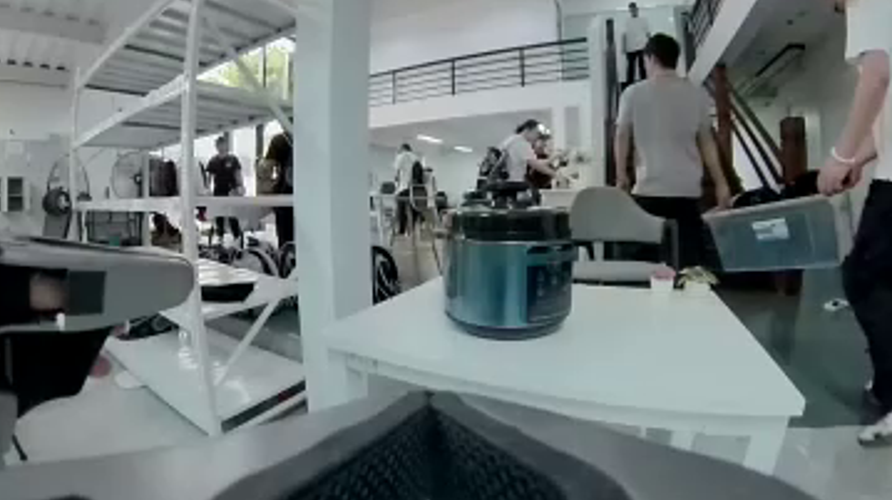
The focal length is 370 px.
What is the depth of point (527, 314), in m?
0.608
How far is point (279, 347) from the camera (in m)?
1.854
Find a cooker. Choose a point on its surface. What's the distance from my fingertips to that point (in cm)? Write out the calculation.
Where the fingertips would meet: at (411, 389), depth: about 10.7 cm
Cooker: at (503, 267), depth: about 61.3 cm
Forward = object depth - fingertip depth = 61.3 - 10.7 = 50.6 cm
Right of the fingertips: about 12.0 cm
Down from the fingertips: about 3.8 cm
Total distance = sqrt(forward^2 + right^2 + down^2) = sqrt(50.6^2 + 12.0^2 + 3.8^2) = 52.1 cm
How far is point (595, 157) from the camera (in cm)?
277.3
